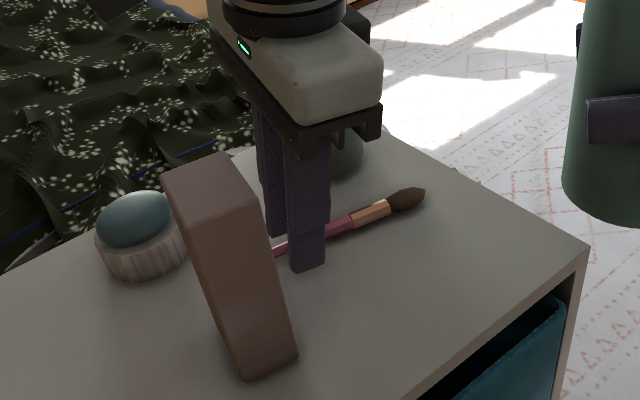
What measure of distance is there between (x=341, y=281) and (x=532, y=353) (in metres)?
0.15

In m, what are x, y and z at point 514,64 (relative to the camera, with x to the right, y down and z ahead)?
(0.801, -0.558, 2.464)

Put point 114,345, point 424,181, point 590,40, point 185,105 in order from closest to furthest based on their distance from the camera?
point 590,40
point 114,345
point 424,181
point 185,105

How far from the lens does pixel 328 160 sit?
1.152ft

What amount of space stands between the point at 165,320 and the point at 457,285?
0.21 m

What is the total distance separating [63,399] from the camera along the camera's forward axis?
0.39 meters

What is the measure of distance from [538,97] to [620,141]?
2.07 meters

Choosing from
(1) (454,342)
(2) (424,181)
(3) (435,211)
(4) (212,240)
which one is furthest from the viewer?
(2) (424,181)

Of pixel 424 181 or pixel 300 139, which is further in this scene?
pixel 424 181

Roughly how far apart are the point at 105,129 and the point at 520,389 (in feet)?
2.70

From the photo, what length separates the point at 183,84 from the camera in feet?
3.73

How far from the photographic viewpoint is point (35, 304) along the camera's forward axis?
460 mm

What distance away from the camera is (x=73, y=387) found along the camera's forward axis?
39.5 cm

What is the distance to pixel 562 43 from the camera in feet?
8.35

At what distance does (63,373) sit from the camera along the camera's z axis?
405 mm

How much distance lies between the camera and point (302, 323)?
1.345 ft

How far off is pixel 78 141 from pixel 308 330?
2.433 feet

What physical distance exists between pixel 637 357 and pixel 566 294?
1.10 metres

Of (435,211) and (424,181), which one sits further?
(424,181)

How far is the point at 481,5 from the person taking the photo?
2956mm

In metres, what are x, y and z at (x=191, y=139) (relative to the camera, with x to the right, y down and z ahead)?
(-0.210, -0.099, 0.978)

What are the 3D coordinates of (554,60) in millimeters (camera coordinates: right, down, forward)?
(958, -570, 2445)

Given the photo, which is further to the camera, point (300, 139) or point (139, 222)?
point (139, 222)
